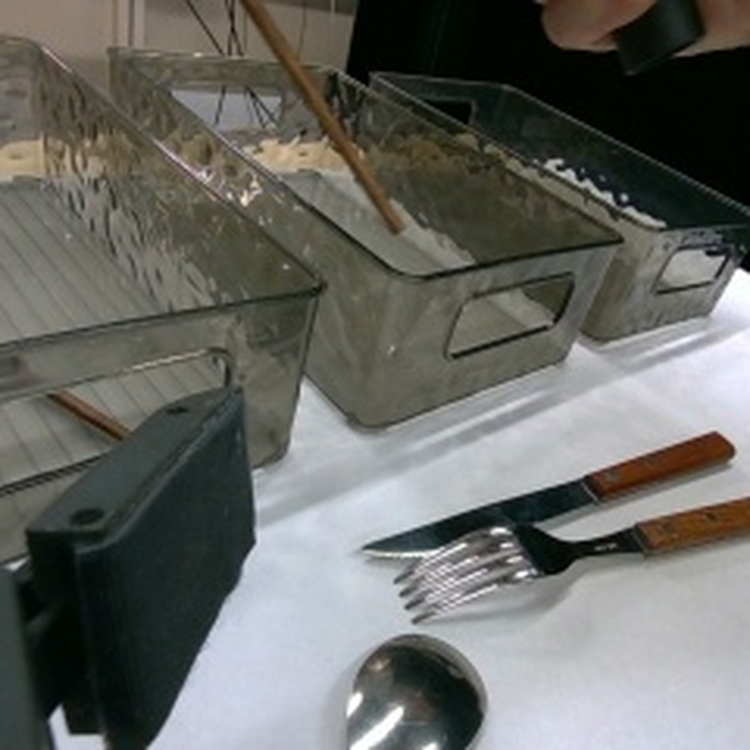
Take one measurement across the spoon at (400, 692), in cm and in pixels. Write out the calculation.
Actual size ~ 3.8 cm
Edges: (354, 692), (482, 692)
Size in the image = 482 - 354 = 128 px
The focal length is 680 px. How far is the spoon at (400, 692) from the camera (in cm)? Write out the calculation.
Distance from the camera = focal length * actual size / size in the image = 680 * 3.8 / 128 = 20.2 cm
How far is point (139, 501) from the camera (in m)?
0.068
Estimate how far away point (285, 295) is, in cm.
21.0
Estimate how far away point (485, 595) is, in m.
0.235
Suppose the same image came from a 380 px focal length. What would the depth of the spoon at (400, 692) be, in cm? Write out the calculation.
Distance from the camera = focal length * actual size / size in the image = 380 * 3.8 / 128 = 11.3 cm
